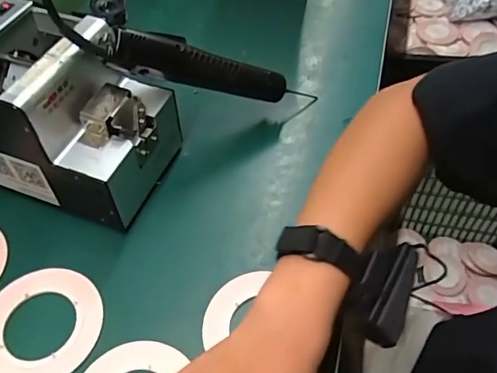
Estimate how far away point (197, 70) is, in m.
0.474
